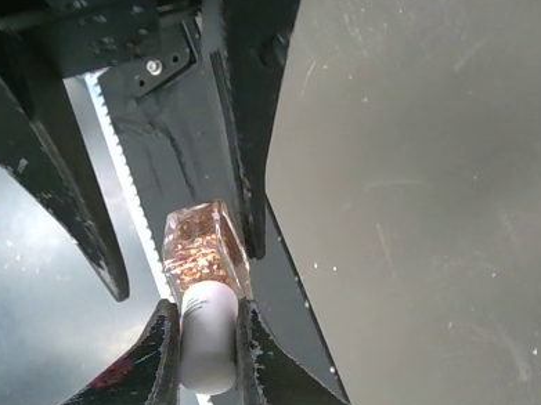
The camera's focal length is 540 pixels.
pixel (x=172, y=76) depth (from camera) (inches)	18.9
pixel (x=287, y=300) depth value (inches)	17.0
camera range to pixel (x=101, y=346) (inches)	20.1
greater camera distance (pixel (x=194, y=360), pixel (x=181, y=263))	pixel (x=181, y=263)
3D dist pixel (x=287, y=300) to pixel (x=101, y=346) (inches)	8.0
pixel (x=361, y=125) depth (from camera) (inches)	16.4
pixel (x=242, y=256) depth estimate (inches)	7.0
distance from pixel (x=181, y=263) to pixel (x=242, y=256) (inches)	1.0
